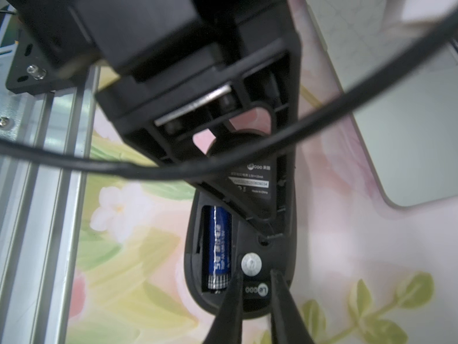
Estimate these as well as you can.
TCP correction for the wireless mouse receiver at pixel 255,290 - Left by 0.0 cm, then down by 0.4 cm
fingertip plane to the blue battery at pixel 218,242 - 1.5 cm
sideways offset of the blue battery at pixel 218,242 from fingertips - Left by 2.0 cm
